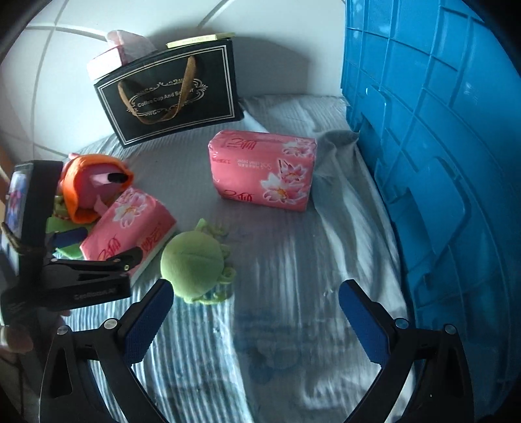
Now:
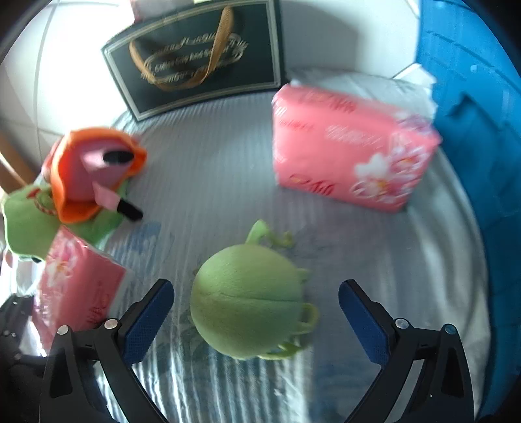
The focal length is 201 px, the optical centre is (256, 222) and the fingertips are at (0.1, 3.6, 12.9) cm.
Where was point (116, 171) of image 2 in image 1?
[112, 187]
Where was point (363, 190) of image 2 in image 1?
[270, 197]
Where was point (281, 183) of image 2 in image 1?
[221, 195]
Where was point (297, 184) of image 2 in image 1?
[230, 195]
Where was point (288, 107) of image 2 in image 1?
[215, 150]
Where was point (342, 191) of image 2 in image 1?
[258, 198]
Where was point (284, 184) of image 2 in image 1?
[223, 195]
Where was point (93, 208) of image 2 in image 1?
[96, 214]
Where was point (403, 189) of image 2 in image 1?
[299, 193]
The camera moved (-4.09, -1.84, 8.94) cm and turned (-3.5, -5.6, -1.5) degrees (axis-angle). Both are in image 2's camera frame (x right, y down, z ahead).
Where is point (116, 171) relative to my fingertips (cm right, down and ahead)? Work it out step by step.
Same point in image 1: (112, 187)
Lens distortion: too large to triangulate
Depth ≈ 16.5 cm
Right of the camera ≈ -14.4 cm
Down from the camera ≈ -5.2 cm
Offset = (right, down, depth) - fingertips = (-14.4, -5.2, 16.5) - (0.1, 3.6, 12.9) = (-14.5, -8.8, 3.6) cm
Between the fingers? no
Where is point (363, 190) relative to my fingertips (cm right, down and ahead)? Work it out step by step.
Same point in image 1: (270, 197)
Lens distortion: too large to triangulate
Depth ≈ 13.6 cm
Right of the camera ≈ 8.1 cm
Down from the camera ≈ -2.4 cm
Offset = (right, down, depth) - fingertips = (8.1, -2.4, 13.6) - (0.1, 3.6, 12.9) = (8.0, -6.0, 0.7) cm
Between the fingers? no
